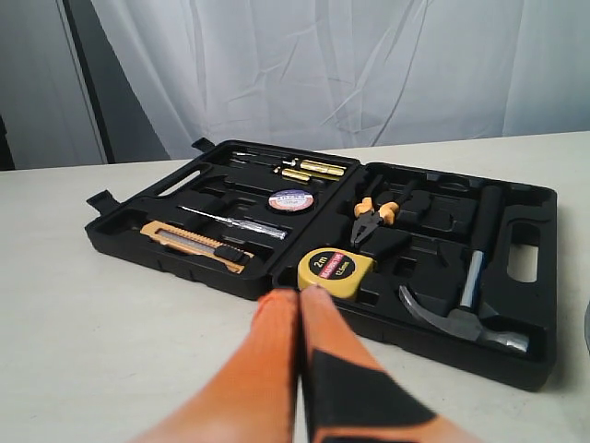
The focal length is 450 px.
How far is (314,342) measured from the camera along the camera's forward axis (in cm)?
8.8

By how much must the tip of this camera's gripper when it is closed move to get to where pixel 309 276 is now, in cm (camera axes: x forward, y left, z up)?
(25.6, -1.1, -3.1)

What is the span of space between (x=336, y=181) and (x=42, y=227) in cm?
35.1

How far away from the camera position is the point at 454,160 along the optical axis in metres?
0.646

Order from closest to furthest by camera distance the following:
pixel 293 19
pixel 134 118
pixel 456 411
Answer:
pixel 456 411 → pixel 293 19 → pixel 134 118

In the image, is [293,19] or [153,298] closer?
[153,298]

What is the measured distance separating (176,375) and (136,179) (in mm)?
357

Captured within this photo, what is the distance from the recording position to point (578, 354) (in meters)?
0.343

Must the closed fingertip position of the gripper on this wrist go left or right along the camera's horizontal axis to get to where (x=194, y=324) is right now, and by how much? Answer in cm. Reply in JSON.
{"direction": "left", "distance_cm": 8.5}

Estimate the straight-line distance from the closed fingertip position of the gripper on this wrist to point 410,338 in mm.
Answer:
250

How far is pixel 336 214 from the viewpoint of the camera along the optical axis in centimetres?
47.0

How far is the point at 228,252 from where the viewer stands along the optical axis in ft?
1.412

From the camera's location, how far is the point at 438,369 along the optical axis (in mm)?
338

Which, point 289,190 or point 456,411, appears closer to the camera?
point 456,411

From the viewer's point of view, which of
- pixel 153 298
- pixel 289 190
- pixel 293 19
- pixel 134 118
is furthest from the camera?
pixel 134 118

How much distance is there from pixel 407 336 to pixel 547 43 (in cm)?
59.9

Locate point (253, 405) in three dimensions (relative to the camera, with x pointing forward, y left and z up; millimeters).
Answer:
(67, 6, -30)

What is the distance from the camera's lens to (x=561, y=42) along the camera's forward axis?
718mm

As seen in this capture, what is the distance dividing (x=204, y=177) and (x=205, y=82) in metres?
0.213

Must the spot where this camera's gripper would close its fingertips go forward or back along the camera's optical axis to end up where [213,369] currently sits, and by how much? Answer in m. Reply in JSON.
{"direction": "forward", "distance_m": 0.225}

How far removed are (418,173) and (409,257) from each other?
0.161 metres

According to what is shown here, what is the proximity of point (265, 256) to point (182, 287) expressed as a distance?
0.273 feet

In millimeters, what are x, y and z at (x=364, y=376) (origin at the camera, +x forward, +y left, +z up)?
(76, -12, -29)

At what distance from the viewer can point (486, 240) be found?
1.409 feet

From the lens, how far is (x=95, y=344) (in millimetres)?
373

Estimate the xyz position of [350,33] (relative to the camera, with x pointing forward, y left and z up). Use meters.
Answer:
(0.690, -0.087, 0.253)
